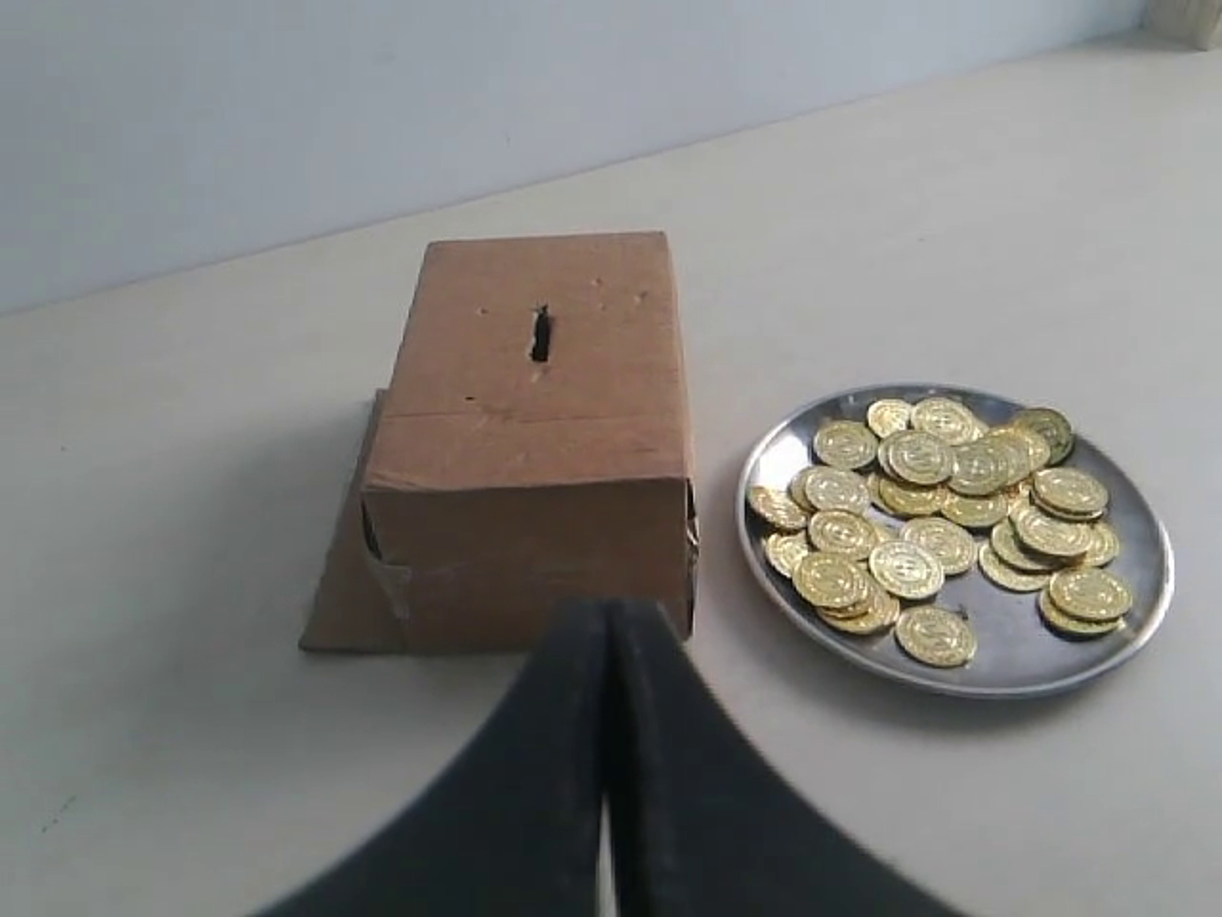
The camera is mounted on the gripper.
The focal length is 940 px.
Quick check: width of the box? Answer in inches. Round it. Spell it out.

five inches

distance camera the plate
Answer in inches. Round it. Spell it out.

sixteen inches

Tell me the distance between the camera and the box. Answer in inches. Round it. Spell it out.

fifteen inches

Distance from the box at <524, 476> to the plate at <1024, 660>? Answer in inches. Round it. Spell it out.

nine inches

